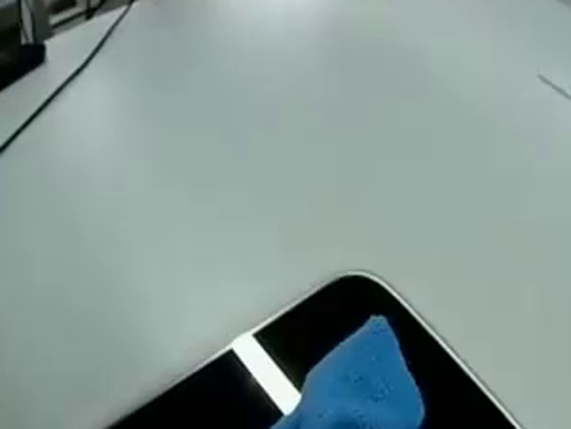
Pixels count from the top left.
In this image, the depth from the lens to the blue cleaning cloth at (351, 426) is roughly 0.10m.
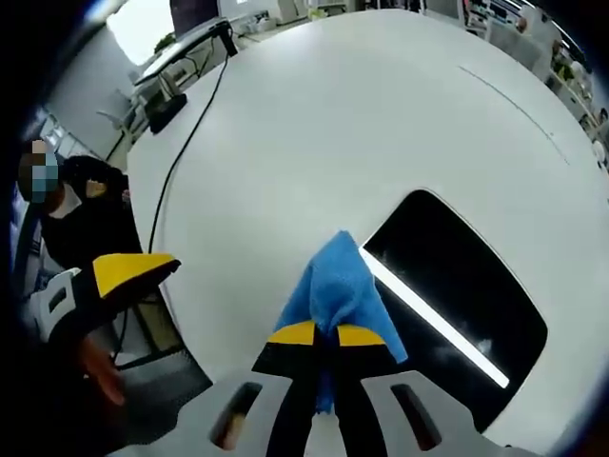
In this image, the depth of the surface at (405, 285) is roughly 0.13m.
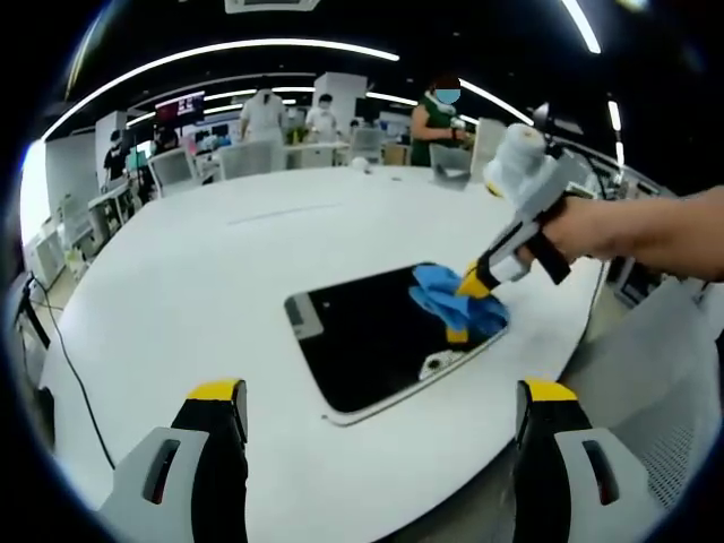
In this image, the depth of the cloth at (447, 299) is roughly 0.28m.
